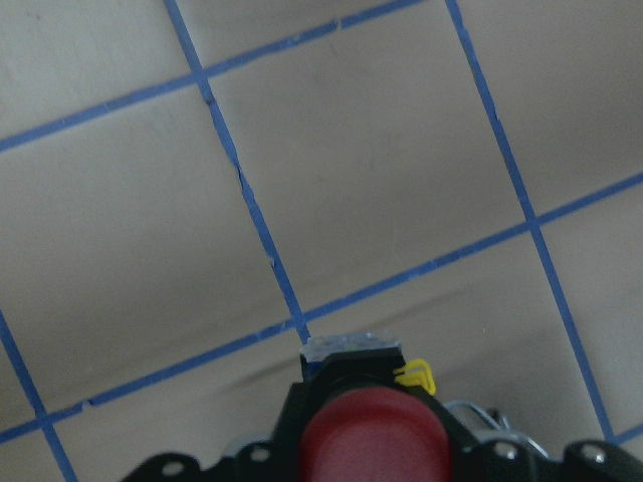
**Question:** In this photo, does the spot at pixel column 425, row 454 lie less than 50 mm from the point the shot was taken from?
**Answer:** no

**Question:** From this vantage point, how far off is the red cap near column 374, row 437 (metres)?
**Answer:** About 0.119 m.

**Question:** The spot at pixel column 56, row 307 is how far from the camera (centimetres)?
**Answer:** It's roughly 39.9 cm from the lens.

